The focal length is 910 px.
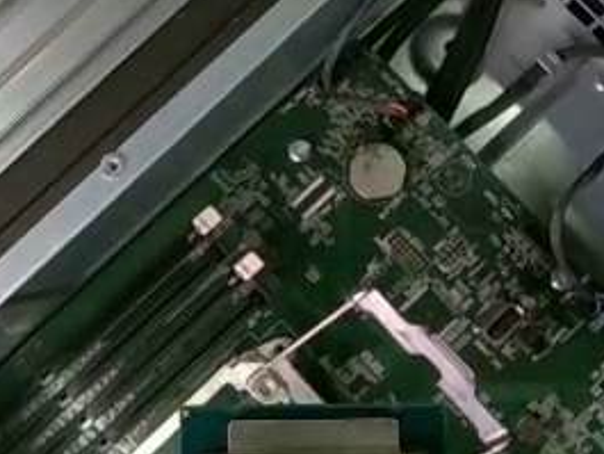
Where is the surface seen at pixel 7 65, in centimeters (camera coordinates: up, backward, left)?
(6.3, -34.2, 11.5)

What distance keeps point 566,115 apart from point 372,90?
7.4cm

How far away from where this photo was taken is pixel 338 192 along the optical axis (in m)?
0.321

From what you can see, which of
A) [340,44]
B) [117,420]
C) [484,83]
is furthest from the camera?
[484,83]

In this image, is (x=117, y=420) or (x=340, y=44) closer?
(x=340, y=44)

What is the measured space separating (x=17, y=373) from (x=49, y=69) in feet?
0.377

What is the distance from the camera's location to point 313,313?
1.050ft

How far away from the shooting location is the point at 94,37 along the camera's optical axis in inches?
13.51

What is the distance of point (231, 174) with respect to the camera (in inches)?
12.57

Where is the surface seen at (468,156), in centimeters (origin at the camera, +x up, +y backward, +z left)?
(2.5, -32.2, -5.8)

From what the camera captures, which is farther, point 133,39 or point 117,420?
point 133,39

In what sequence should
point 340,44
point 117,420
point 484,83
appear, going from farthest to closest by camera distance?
point 484,83
point 117,420
point 340,44

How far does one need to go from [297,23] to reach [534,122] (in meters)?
0.186

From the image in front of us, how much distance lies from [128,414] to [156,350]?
24 mm

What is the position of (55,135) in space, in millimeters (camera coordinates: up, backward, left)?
(17, -170, 47)

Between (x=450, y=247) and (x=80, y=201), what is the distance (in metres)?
0.178

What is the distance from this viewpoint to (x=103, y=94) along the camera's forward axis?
17.0cm

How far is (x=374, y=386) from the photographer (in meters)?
0.320

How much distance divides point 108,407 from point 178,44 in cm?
18.0

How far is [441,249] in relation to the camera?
1.054ft

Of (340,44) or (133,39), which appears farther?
(133,39)

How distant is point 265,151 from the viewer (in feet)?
1.049

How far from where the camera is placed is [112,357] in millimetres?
316
